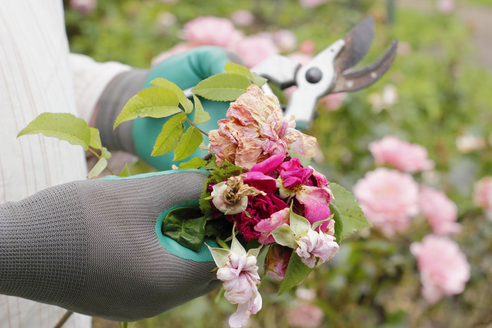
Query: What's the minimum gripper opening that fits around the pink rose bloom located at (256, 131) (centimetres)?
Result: 6.2 cm
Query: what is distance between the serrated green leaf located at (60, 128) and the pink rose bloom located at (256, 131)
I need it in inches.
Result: 4.8 in
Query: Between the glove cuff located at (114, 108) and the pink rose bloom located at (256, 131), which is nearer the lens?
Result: The pink rose bloom
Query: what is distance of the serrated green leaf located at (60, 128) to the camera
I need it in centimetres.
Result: 42.4 cm
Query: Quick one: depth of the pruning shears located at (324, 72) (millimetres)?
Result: 573 mm
